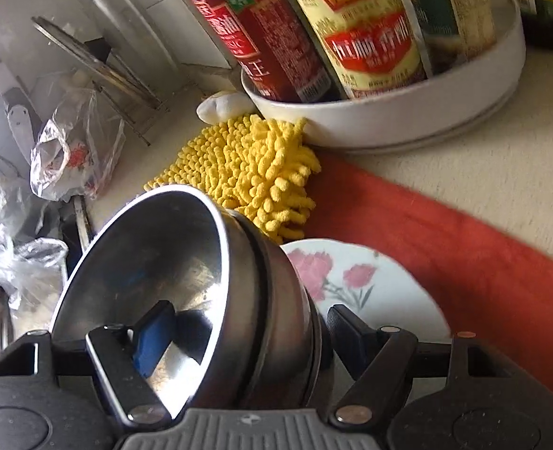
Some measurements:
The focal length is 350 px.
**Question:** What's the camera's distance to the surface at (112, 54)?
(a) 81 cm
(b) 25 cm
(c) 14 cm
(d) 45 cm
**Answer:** d

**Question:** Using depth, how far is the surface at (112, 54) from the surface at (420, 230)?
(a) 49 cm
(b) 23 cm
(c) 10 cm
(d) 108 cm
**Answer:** a

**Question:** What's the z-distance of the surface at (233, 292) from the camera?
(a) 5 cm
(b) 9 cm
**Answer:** b

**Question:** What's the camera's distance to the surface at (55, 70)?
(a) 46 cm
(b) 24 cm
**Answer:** a

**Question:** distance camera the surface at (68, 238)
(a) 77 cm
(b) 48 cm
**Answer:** b

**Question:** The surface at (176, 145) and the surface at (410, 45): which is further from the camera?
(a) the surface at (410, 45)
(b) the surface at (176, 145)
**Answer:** b

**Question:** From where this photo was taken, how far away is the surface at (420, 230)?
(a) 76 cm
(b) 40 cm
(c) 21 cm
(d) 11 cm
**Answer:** c

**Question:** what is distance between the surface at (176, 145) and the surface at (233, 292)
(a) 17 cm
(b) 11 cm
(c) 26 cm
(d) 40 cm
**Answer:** d

